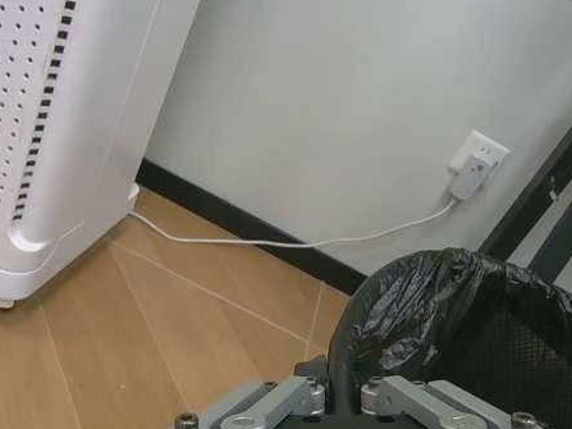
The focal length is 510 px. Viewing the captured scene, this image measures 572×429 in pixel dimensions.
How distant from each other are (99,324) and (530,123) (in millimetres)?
809

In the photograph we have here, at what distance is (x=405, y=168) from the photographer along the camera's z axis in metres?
0.990

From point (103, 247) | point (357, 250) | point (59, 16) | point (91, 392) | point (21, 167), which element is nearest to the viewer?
point (59, 16)

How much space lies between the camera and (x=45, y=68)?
0.494 m

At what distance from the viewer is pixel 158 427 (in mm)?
613

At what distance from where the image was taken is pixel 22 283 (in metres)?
0.606

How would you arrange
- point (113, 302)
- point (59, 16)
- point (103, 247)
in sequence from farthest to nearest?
point (103, 247), point (113, 302), point (59, 16)

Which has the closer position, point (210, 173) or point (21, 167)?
point (21, 167)

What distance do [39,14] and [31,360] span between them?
15.61 inches

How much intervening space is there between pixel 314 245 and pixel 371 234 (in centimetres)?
12.4

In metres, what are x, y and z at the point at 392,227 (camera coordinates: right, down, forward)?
(0.221, 0.028, 1.037)

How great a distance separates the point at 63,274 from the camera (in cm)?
77.2

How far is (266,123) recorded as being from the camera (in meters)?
1.012

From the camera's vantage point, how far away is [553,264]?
2.310ft

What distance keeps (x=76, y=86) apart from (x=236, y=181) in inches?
22.31

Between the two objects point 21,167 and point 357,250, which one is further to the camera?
point 357,250

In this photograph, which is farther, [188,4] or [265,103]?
[265,103]

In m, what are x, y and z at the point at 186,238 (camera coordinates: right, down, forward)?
(-0.195, 0.050, 1.004)

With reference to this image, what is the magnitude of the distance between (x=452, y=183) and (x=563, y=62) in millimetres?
278

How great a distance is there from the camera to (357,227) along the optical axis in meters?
1.052

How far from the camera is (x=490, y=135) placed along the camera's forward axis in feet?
3.073

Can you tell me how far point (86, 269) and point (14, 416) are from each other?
0.954 feet

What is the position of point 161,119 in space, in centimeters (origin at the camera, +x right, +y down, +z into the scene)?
(-25.0, -18.9, 105.1)
